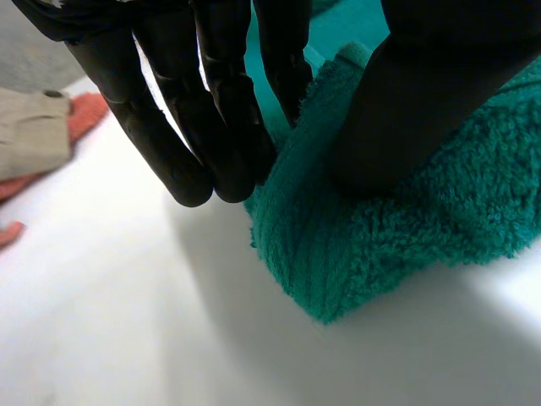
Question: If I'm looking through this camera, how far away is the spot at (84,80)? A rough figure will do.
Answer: 0.56 m

